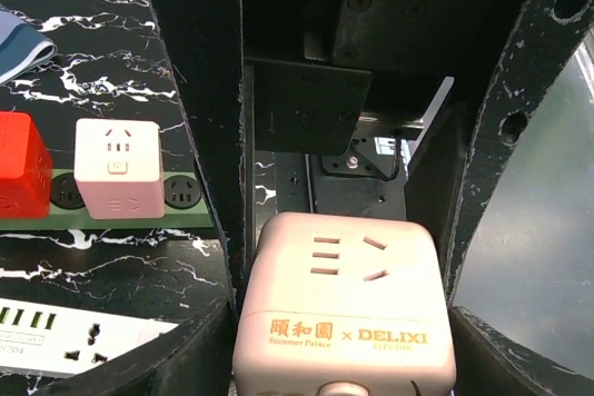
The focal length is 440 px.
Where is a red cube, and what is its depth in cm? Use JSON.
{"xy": [21, 157], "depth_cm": 31.0}
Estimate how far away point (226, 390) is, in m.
0.076
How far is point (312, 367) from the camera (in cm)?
10.2
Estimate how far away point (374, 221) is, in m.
0.139
